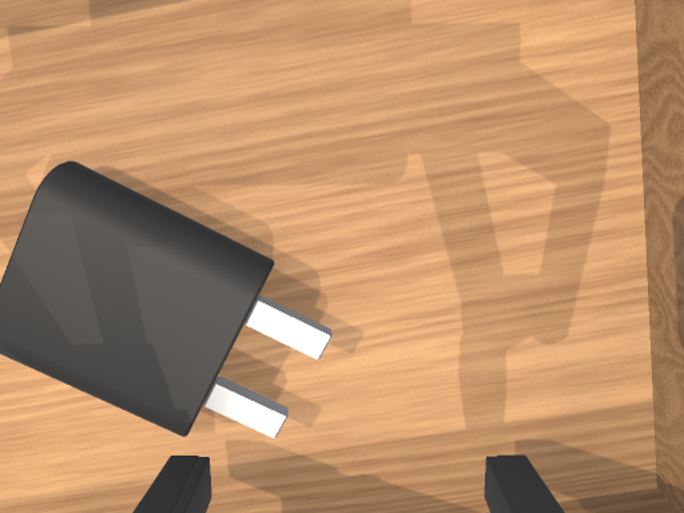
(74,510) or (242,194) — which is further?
(74,510)

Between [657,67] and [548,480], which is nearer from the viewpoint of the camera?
[657,67]

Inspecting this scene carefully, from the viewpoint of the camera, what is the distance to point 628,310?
12.7 cm

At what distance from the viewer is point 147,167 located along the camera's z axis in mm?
120

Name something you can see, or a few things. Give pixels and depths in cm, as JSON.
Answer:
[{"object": "charger", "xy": [139, 303], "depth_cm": 11.0}, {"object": "tray", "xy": [386, 227], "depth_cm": 12.3}]

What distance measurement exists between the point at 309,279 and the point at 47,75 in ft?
0.233

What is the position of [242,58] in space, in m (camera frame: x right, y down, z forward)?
(-0.021, -0.042, 0.115)

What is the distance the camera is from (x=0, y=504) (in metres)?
0.142

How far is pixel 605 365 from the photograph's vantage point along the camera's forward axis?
0.131 meters

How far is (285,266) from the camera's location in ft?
0.412

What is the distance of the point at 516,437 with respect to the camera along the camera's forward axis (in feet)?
0.445

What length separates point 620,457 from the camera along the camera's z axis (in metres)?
0.137

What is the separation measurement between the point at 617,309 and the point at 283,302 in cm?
7.8

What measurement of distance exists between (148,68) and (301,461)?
0.325 ft

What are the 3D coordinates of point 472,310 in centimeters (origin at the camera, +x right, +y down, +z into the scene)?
(3.0, 1.3, 12.8)

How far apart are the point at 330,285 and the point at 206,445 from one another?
53 millimetres

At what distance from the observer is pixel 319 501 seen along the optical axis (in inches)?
5.53
